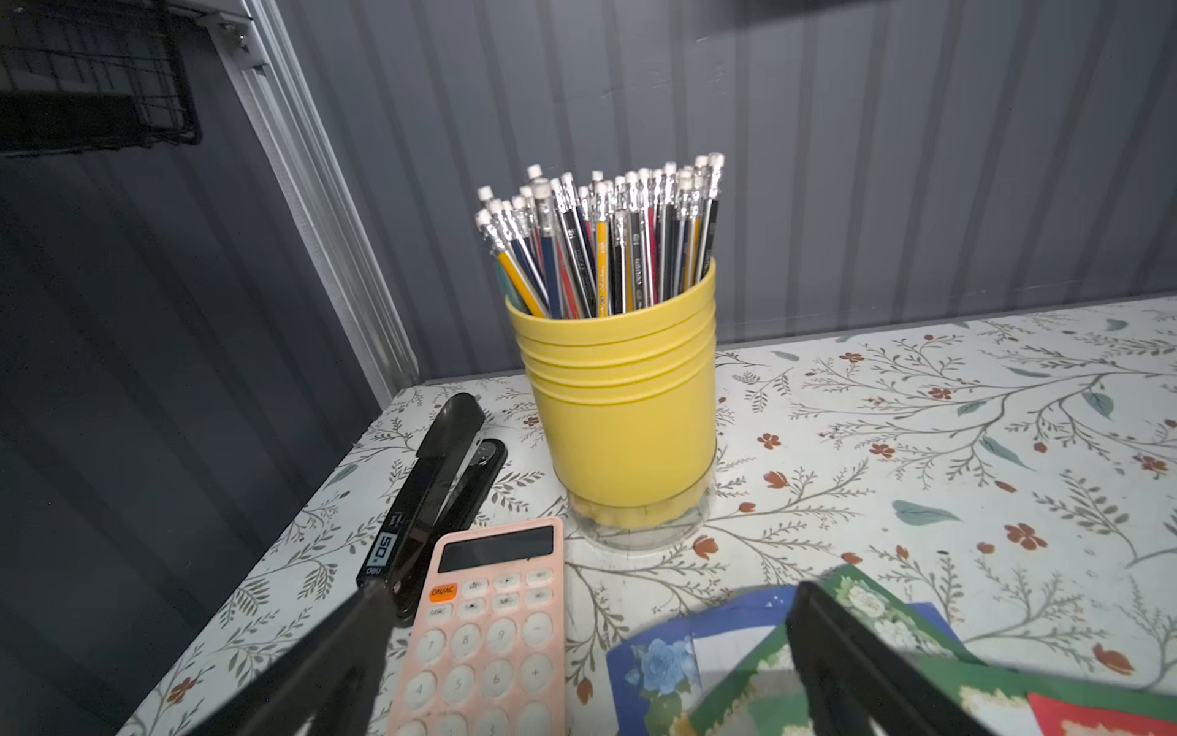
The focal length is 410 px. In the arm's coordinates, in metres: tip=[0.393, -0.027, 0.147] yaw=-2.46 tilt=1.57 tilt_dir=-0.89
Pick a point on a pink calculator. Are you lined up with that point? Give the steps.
Pink calculator: at (491, 632)
Spot straight below the gripper: below the image
Gap right in the image ≈ -0.070 m
Gap up in the image ≈ 0.075 m
Image right, in the arm's axes = (cos(yaw), sin(yaw)) = (cos(-2.46), sin(-2.46)) = (-0.777, -0.630)
Image up, in the arm's axes = (-sin(yaw), cos(yaw)) = (0.630, -0.777)
Move = gap right * image right + gap up * image up = -0.070 * (-0.777, -0.630) + 0.075 * (0.630, -0.777) = (0.102, -0.014) m
Goal = tip + move = (0.393, -0.027) + (0.102, -0.014) = (0.495, -0.041) m
Distance to move = sqrt(0.102^2 + (-0.014)^2) = 0.103 m
Lined up (within 0.02 m)? 0.103 >= 0.02, so no
